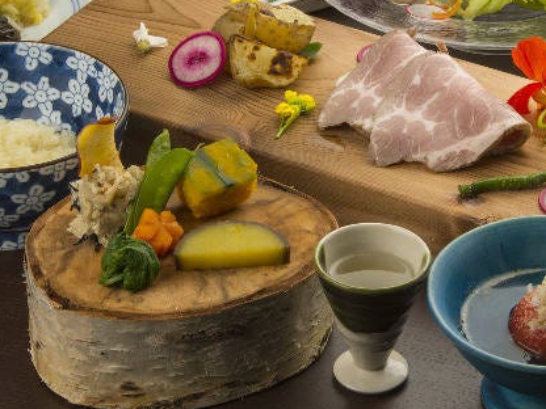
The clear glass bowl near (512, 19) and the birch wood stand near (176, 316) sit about 36.9 cm from each other.
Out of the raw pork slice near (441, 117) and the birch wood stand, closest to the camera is the birch wood stand.
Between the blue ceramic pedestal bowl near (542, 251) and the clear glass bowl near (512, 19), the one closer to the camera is the blue ceramic pedestal bowl.
